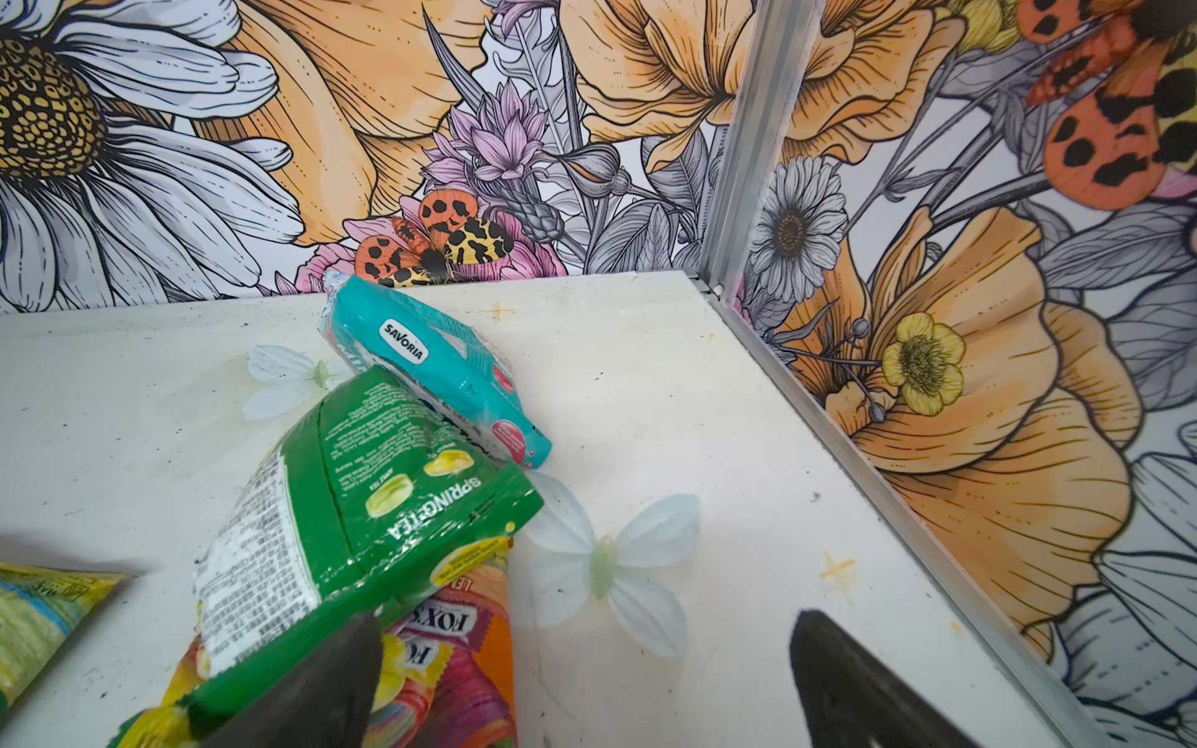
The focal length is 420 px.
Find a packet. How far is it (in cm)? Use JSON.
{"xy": [380, 328], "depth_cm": 18.3}
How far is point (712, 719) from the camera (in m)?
0.171
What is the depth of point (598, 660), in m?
0.184
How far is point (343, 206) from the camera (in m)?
0.374
